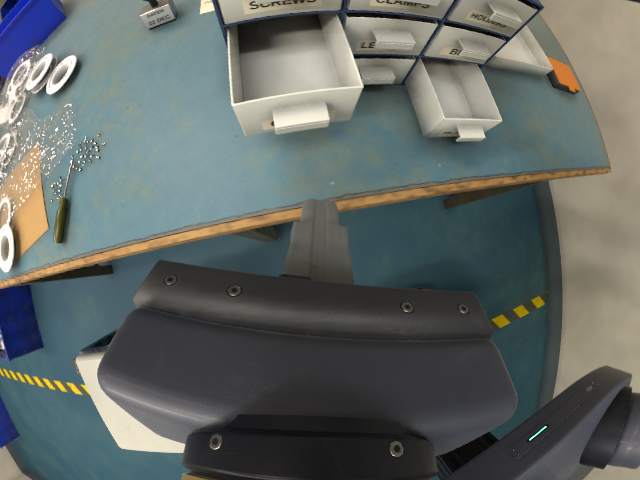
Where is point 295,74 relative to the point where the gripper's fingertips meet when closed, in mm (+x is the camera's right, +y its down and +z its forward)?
(-22, -139, 49)

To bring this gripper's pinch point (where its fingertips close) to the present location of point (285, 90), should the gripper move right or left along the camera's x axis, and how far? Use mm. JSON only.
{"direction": "left", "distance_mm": 31}

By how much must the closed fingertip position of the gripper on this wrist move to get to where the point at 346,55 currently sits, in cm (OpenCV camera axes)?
(2.2, -13.2, 1.0)

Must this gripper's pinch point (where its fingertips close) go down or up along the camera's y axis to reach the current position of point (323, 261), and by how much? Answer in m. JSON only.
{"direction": "down", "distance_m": 0.025}

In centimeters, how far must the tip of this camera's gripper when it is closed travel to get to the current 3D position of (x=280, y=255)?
90.7

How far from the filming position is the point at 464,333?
66 mm

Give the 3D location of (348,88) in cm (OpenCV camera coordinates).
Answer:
(2.0, -10.7, 16.3)

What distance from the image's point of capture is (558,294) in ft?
3.515

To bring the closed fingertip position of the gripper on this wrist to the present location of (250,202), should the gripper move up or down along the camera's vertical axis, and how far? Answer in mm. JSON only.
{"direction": "up", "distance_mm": 24}

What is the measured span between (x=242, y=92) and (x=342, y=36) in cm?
10.2

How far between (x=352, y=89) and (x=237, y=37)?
0.155m

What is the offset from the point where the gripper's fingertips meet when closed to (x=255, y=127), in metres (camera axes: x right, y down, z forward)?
(-0.052, -0.075, 0.033)

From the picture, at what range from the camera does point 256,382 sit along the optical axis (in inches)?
1.90

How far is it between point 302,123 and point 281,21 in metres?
0.163

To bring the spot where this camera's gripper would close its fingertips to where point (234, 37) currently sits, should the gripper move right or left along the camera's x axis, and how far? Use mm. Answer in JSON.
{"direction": "left", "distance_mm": 79}

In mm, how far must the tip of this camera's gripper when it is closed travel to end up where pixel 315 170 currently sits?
130

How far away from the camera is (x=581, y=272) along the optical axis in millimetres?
901

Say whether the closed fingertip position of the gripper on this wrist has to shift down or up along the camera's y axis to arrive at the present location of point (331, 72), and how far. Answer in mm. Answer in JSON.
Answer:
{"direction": "up", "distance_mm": 143}

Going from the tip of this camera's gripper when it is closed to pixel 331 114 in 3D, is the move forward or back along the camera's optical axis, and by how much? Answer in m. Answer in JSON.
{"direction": "forward", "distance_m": 0.036}

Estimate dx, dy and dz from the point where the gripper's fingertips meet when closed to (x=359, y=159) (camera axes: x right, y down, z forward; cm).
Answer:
(4.5, -7.4, 12.0)
